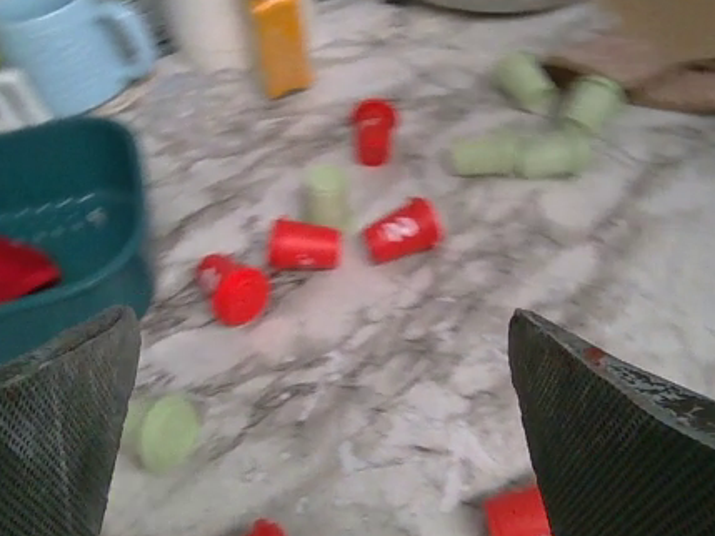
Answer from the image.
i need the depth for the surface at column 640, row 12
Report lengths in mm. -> Depth: 322 mm.
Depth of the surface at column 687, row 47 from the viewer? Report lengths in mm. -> Approximately 328 mm.
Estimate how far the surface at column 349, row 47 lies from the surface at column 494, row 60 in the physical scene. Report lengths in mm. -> Approximately 131 mm.
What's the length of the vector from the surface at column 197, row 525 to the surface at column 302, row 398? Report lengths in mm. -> They're about 82 mm apart.
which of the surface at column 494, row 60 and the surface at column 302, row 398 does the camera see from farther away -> Farther: the surface at column 494, row 60
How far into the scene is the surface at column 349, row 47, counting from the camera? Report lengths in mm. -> Roughly 591 mm from the viewpoint.
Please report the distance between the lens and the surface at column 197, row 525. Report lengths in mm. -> That's 310 mm.
